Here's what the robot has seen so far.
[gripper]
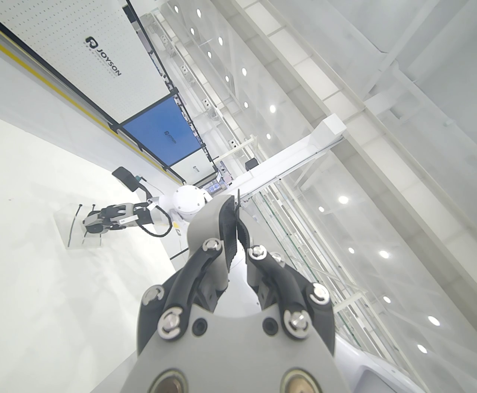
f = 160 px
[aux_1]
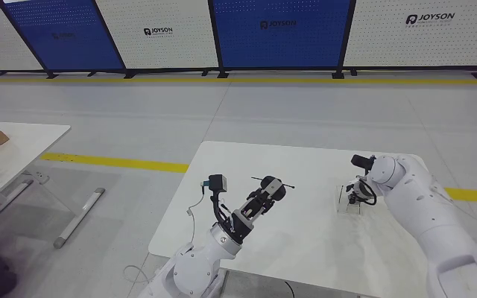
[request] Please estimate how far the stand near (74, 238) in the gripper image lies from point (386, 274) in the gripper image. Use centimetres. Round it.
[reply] 498 cm
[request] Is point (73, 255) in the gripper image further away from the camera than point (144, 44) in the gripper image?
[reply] nope
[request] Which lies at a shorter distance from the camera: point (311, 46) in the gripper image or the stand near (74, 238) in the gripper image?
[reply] the stand near (74, 238) in the gripper image
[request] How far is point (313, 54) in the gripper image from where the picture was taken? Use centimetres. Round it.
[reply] 319 cm
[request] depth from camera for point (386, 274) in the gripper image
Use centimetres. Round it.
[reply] 351 cm
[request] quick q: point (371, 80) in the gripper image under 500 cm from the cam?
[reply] yep
